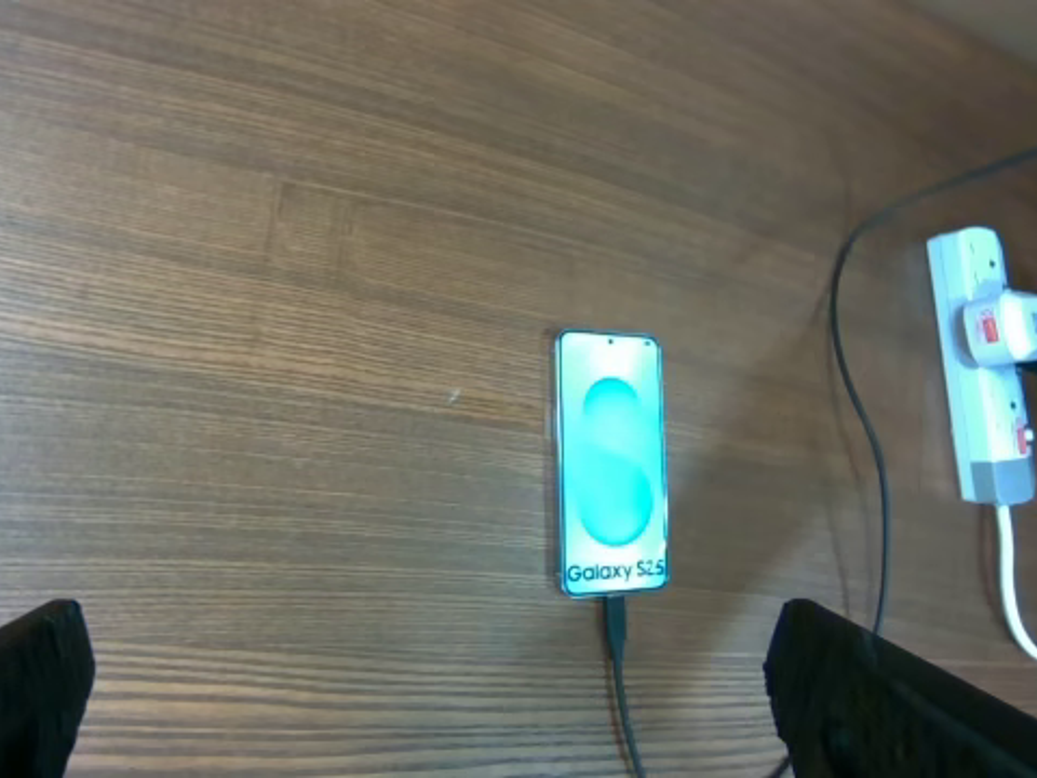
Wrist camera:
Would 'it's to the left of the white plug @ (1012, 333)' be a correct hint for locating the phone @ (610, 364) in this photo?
yes
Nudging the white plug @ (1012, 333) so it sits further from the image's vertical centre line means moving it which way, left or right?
right
